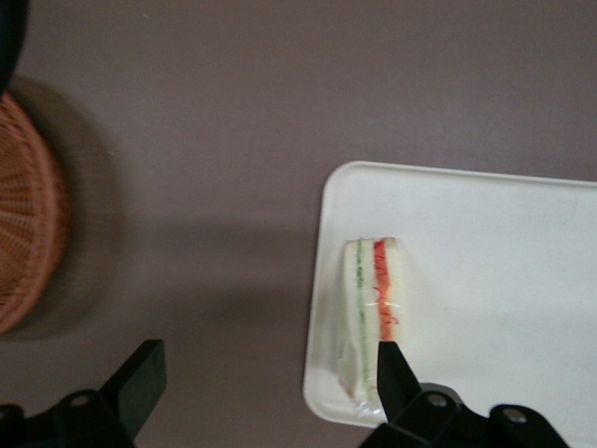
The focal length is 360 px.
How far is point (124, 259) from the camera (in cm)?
38.9
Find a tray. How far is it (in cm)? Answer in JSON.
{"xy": [504, 243], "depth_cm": 34.0}
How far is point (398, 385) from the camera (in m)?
0.114
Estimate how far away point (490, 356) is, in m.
0.354
